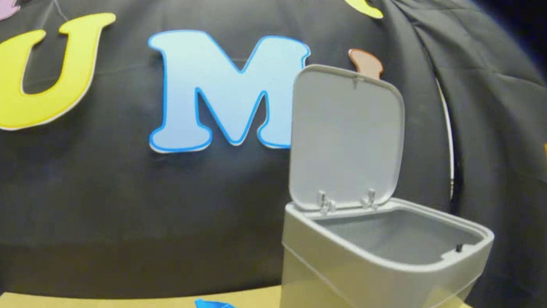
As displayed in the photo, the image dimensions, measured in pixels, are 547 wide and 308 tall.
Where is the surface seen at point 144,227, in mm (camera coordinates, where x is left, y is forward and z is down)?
(258, 435, 163)

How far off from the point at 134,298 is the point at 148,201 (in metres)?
0.28

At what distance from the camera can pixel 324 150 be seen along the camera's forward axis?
340 millimetres

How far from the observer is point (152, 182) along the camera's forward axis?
0.44 m

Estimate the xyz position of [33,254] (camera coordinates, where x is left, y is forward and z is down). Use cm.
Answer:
(54.3, 33.1, 23.3)

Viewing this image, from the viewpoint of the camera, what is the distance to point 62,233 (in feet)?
1.20

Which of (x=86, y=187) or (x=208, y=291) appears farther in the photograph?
(x=208, y=291)

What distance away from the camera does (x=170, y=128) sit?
45.7 centimetres

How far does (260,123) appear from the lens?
0.51 m

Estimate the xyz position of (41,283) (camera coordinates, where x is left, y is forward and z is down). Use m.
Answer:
(0.550, 0.331, 0.329)

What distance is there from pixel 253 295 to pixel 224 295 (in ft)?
0.23

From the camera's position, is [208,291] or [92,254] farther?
[208,291]

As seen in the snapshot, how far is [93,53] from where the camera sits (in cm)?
39.8

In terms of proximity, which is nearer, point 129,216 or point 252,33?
point 129,216

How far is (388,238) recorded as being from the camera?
412 mm

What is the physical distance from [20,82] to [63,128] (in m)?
0.20

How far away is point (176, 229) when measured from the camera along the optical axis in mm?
459

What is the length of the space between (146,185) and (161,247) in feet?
0.51

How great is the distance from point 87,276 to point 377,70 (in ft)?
3.18

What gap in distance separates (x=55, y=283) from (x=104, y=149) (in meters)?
0.40

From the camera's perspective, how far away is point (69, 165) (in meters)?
0.38
